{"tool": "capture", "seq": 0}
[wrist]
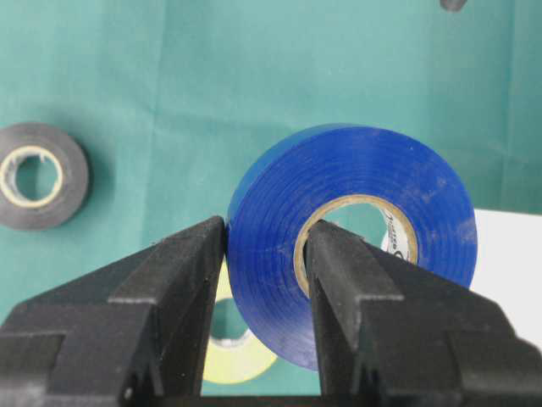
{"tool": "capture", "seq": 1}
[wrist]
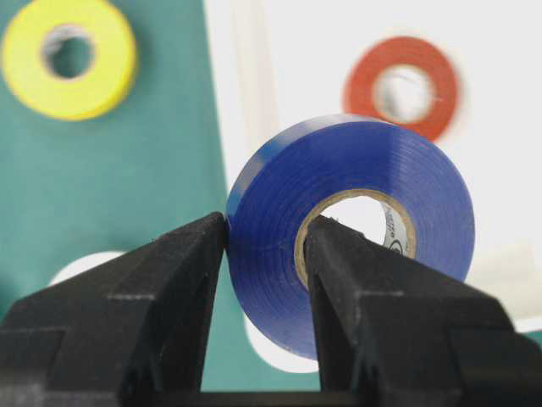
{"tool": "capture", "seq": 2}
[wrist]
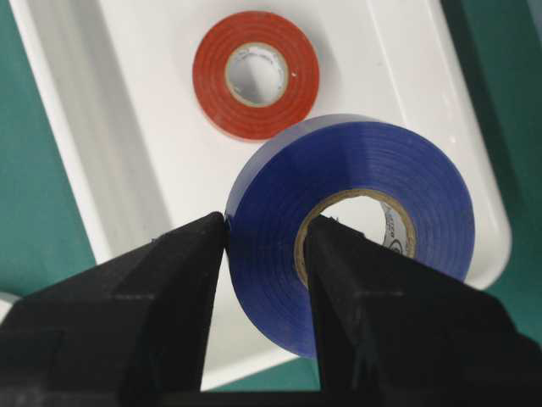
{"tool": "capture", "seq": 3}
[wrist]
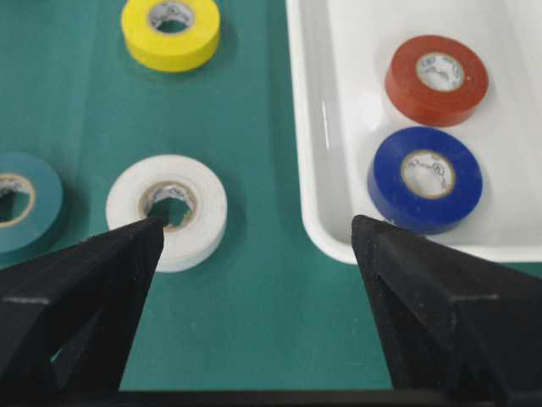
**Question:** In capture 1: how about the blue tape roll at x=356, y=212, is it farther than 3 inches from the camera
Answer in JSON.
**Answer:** {"answer": true}

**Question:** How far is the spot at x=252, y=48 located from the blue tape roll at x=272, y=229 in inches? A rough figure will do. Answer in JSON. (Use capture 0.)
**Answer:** {"answer_in": 9}

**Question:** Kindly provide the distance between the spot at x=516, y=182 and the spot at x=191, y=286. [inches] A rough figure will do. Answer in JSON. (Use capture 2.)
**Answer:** {"answer_in": 12}

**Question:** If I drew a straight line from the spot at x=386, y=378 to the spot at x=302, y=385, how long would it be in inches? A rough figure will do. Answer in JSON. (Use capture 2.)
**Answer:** {"answer_in": 11}

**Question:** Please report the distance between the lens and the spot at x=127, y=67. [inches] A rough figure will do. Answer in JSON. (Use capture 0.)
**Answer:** {"answer_in": 14}

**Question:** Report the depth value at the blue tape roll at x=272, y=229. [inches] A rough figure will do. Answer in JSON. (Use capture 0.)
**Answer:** {"answer_in": 6}

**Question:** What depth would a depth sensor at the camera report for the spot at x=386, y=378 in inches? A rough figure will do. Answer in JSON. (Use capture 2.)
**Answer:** {"answer_in": 3}

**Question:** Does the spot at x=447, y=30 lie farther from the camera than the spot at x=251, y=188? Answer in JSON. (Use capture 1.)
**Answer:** {"answer": true}

